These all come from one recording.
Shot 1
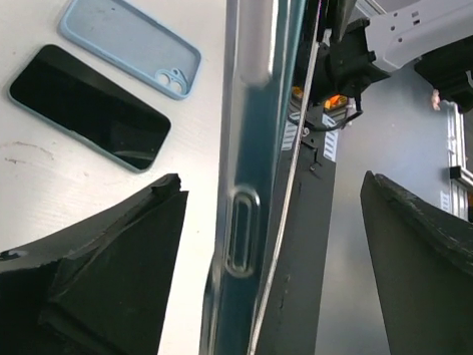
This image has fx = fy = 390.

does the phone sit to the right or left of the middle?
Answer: left
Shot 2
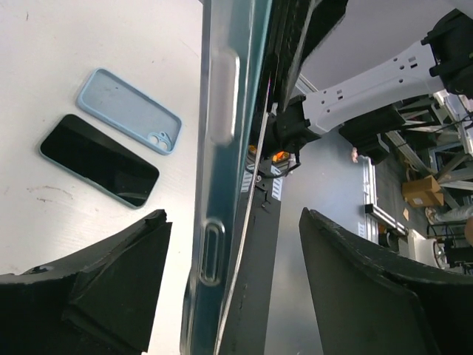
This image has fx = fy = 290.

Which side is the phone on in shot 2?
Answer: left
